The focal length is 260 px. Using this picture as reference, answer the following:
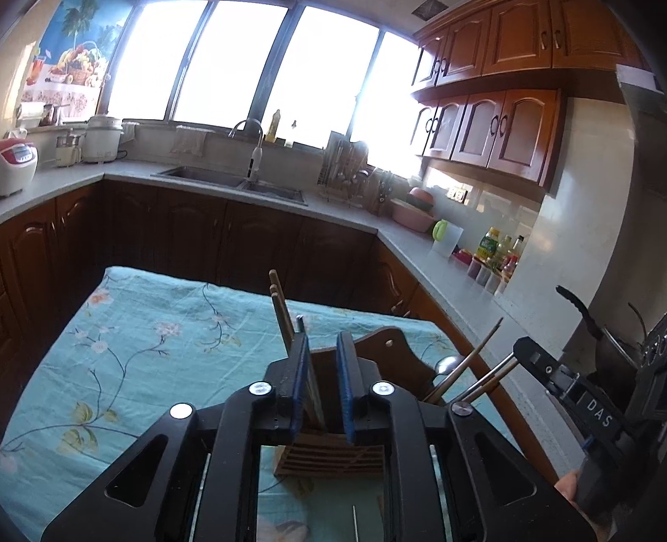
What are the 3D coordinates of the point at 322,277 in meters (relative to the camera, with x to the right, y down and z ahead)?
(-0.054, 0.035, 1.302)

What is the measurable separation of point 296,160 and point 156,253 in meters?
0.98

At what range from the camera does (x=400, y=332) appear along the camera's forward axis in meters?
0.22

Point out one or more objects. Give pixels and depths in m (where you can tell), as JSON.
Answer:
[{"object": "grey counter", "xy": [429, 266]}, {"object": "spoon", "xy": [448, 364], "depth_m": 0.240}, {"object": "teal flowered tablecloth", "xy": [133, 359], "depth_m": 0.264}, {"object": "wooden utensil holder", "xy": [332, 457], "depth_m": 0.194}, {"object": "rice cooker", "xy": [13, 165]}, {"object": "wooden backboard", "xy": [391, 355], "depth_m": 0.224}]

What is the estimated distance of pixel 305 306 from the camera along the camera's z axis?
0.54m

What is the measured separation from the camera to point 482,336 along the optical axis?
551mm

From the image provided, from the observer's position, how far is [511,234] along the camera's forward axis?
1023mm

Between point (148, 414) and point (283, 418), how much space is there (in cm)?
26.9

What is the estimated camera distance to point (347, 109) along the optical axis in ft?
5.21

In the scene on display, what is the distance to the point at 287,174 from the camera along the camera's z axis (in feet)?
5.05

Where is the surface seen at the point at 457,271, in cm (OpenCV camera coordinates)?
(52.6, 0.2, 101.9)

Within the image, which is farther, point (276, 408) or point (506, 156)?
point (506, 156)

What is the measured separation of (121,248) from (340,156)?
130.2 cm

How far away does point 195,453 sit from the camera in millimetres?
55

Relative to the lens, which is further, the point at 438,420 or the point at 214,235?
the point at 214,235

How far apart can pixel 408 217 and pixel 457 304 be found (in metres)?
0.95

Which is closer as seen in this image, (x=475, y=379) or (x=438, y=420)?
(x=438, y=420)

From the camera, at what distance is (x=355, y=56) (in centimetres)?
141.6
